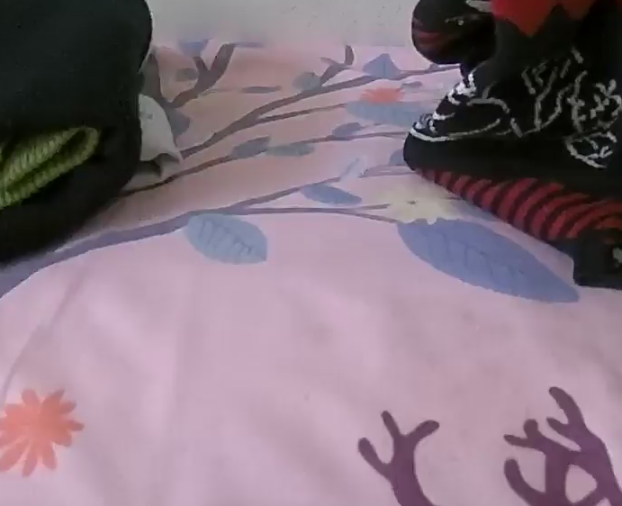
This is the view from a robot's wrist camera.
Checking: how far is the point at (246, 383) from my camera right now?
The camera is 18.5 centimeters from the point at (246, 383).
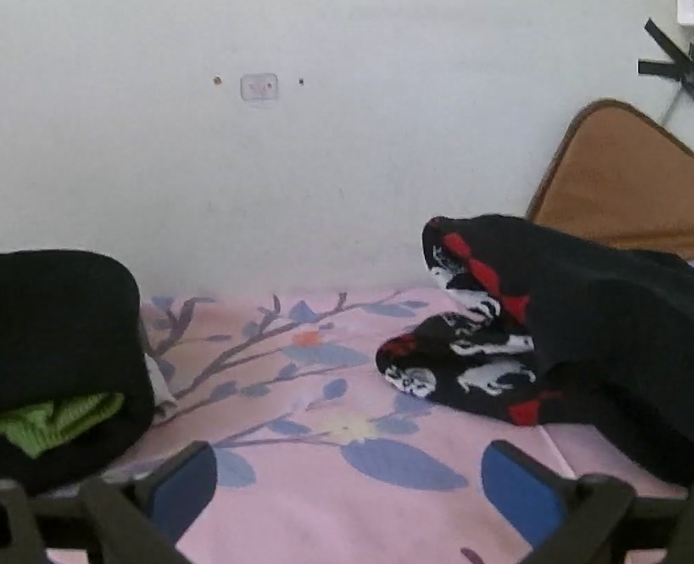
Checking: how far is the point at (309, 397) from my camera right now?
The camera is 33.4 centimeters from the point at (309, 397).
